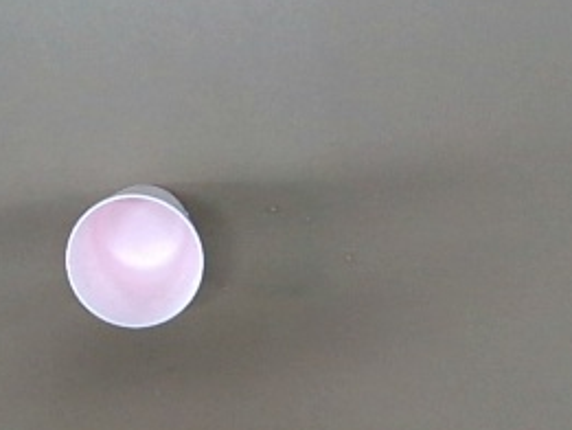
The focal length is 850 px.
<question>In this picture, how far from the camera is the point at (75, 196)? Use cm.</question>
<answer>Roughly 53.8 centimetres.</answer>
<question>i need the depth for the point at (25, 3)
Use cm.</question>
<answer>Roughly 51.0 centimetres.</answer>
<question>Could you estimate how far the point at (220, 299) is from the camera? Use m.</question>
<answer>Roughly 0.561 metres.</answer>
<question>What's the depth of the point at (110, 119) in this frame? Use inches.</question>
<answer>Roughly 20.9 inches.</answer>
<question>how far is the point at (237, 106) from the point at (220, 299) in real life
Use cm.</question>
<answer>Roughly 12.7 centimetres.</answer>
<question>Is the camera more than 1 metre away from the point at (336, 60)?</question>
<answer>Nope.</answer>
